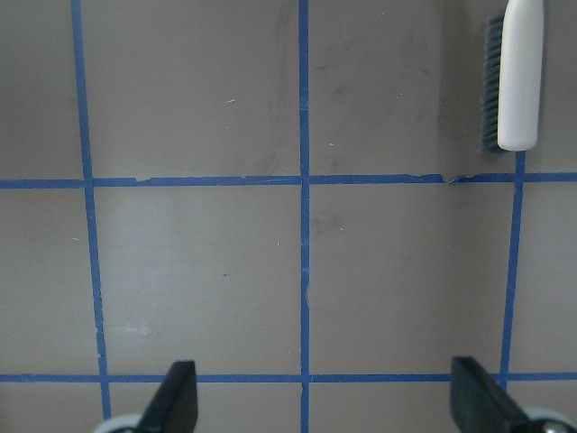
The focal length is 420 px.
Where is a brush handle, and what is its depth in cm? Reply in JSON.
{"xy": [521, 45], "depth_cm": 38.7}
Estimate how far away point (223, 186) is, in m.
0.469
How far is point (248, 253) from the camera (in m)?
0.481
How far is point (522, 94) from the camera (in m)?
0.394
